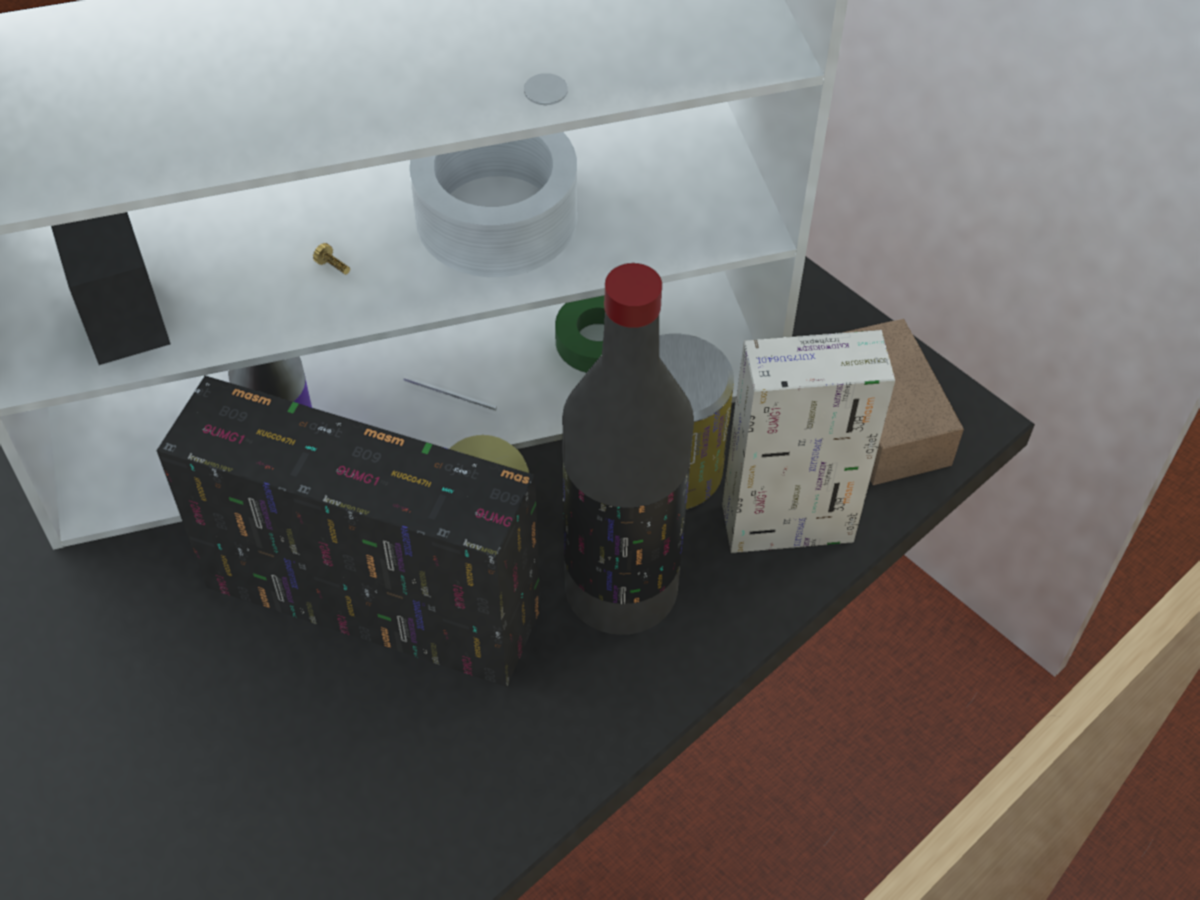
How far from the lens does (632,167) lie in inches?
42.71

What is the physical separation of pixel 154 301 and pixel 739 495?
0.382 metres

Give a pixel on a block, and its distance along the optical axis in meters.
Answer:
[110,286], 0.934 meters

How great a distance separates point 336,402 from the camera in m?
1.149

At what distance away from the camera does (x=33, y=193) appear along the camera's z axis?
0.862 m

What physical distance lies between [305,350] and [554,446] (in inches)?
8.55

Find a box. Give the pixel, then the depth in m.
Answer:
(804, 438), 0.985 m

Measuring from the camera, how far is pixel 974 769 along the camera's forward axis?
1.857 m

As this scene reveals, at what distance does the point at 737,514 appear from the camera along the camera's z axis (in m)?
1.047

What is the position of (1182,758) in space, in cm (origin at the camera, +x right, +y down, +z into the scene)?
(68.0, 36.0, 186.7)

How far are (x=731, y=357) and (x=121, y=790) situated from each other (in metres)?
0.517

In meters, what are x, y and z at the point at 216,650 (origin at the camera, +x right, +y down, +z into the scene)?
(-0.249, 0.130, 1.039)

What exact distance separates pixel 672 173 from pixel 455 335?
214 millimetres

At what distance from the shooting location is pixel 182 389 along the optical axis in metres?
1.155

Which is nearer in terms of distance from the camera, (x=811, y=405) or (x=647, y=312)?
(x=647, y=312)

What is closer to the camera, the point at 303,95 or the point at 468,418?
the point at 303,95

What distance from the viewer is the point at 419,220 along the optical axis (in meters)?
1.025

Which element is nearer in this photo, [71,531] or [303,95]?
[303,95]

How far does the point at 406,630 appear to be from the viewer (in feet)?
3.316
